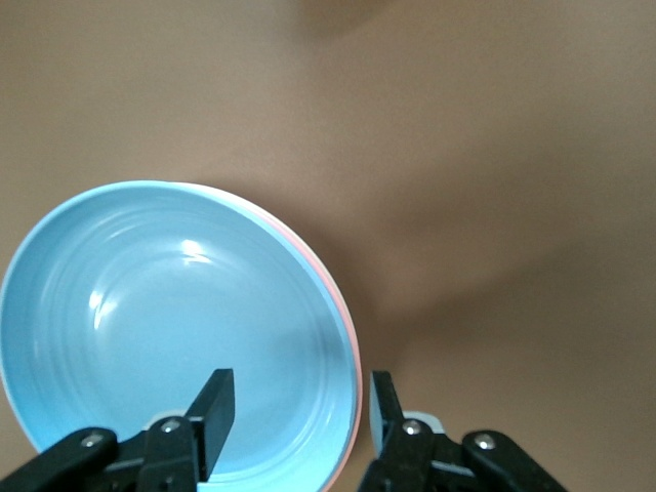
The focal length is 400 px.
- depth of the surface at x=209, y=460: 12.7 centimeters
- the surface at x=231, y=397 depth from viewpoint: 15.6 centimeters
- viewer distance to the surface at x=56, y=145: 23.7 centimeters
- less depth (the surface at x=117, y=400 vs the surface at x=607, y=332): the surface at x=607, y=332
- the surface at x=448, y=273 range from camera: 21.2 centimeters
- camera range to the surface at x=463, y=390: 22.1 centimeters
